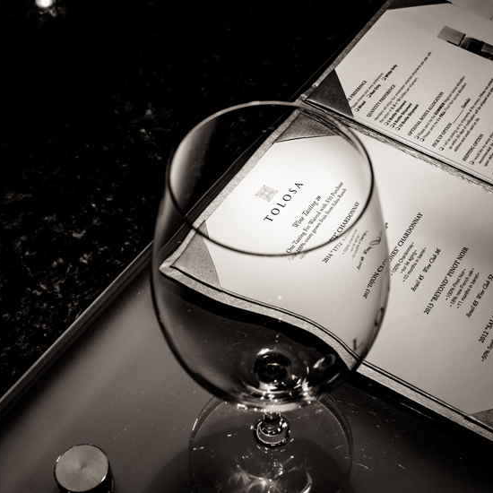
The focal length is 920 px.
Roughly how far is the printed menu page located at x=437, y=270 from the wine glass rim located at x=297, y=108 in the actual scene?
about 146 millimetres
Could you tell me the width of the wine glass rim?
about 77 millimetres
Estimate the distance from the camera to the printed menu page located at x=437, y=270.
about 462 millimetres
